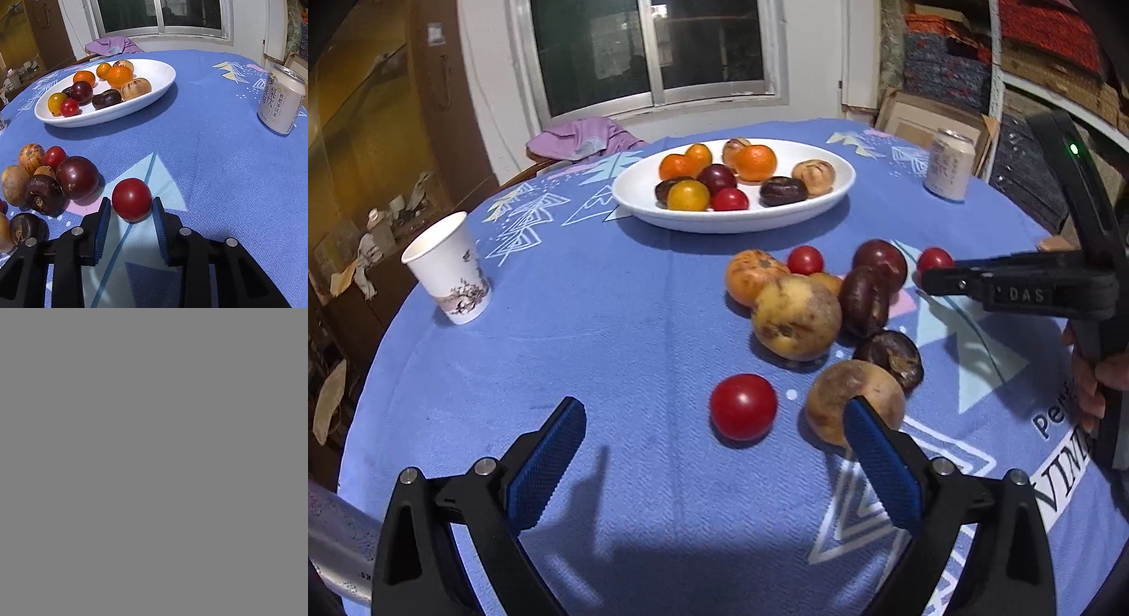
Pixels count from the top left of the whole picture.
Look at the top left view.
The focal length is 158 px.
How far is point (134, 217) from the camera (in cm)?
11.2
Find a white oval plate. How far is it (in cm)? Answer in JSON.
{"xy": [156, 91], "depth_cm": 17.8}
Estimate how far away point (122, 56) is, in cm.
43.4
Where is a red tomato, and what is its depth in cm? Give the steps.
Location: (131, 198)
Edges: (124, 179), (139, 221)
Size in pixels = √((139 - 124)² + (221 - 179)²) = 45 px
Actual size ≈ 3.4 cm
Distance = focal length · actual size / size in pixels = 158 · 3.4 / 45 = 11.9 cm
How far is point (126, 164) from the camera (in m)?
0.164
